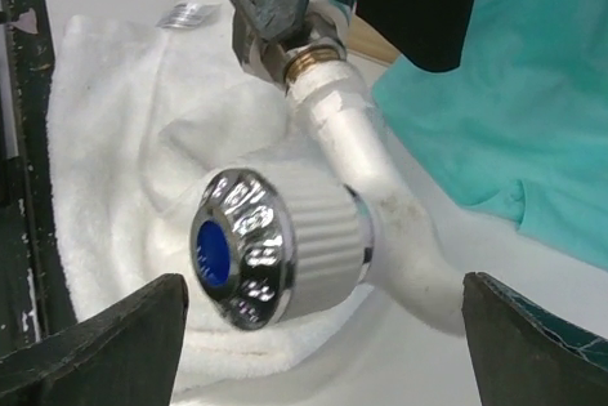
<question>How far is the white plastic spout from where the picture was taken? Give it in inches.</question>
<answer>approx. 6.7in</answer>
<question>0.7in: is the ribbed white knob wider than that? Answer yes or no.</question>
<answer>yes</answer>
<question>Quick check: how far is the ribbed white knob near (x=280, y=228) from the white plastic spout near (x=332, y=103)? Give it in inches.</question>
<answer>approx. 2.5in</answer>
